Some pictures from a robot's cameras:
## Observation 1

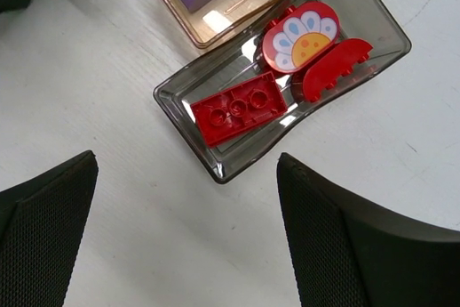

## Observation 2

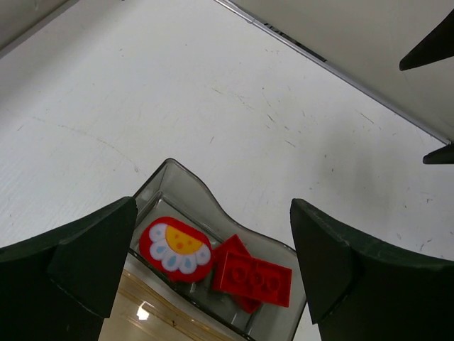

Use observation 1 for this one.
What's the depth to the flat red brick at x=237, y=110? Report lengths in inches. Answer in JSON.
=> {"result_in": 10.1}
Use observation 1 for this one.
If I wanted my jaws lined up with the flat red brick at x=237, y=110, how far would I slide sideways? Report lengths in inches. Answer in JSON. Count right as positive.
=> {"right_in": 1.3}
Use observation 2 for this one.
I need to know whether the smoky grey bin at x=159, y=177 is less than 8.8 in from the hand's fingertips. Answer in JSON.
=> {"result": true}
